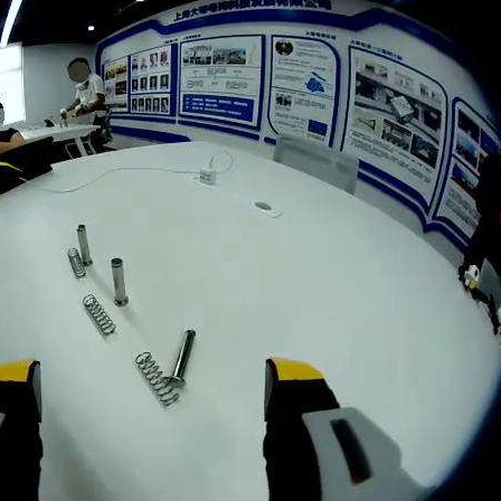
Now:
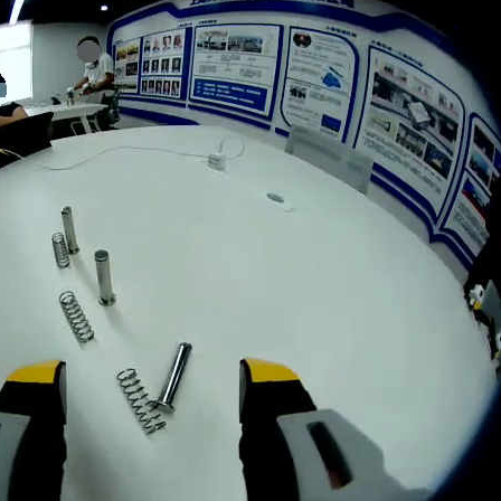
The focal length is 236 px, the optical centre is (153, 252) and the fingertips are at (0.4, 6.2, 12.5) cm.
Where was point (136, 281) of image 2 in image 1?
[145, 284]
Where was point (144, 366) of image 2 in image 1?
[157, 350]
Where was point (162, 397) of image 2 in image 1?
[174, 372]
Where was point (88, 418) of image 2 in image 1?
[112, 396]
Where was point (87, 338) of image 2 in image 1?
[110, 331]
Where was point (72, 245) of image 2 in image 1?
[86, 258]
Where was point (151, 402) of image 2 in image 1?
[165, 378]
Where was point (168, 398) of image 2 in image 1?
[179, 373]
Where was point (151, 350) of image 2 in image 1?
[162, 338]
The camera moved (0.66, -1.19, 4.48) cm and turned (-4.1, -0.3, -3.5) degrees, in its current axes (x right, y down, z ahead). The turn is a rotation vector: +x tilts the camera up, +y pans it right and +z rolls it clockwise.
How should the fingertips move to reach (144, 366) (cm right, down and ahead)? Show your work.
Match in image 1: (157, 350)
Lens distortion: too large to triangulate
Depth by eye ~ 17.2 cm
Right of the camera ~ -0.7 cm
Down from the camera ~ 9.1 cm
From the fingertips = (right, down, depth) - fingertips = (-0.7, 9.1, 17.2) - (0.4, 6.2, 12.5) = (-1.1, 2.9, 4.7) cm
Between the fingers? no
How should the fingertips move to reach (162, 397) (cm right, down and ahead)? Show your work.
Match in image 1: (174, 372)
Lens distortion: too large to triangulate
Depth by eye ~ 14.5 cm
Right of the camera ~ 0.6 cm
Down from the camera ~ 10.3 cm
From the fingertips = (right, down, depth) - fingertips = (0.6, 10.3, 14.5) - (0.4, 6.2, 12.5) = (0.2, 4.1, 2.0) cm
Between the fingers? no
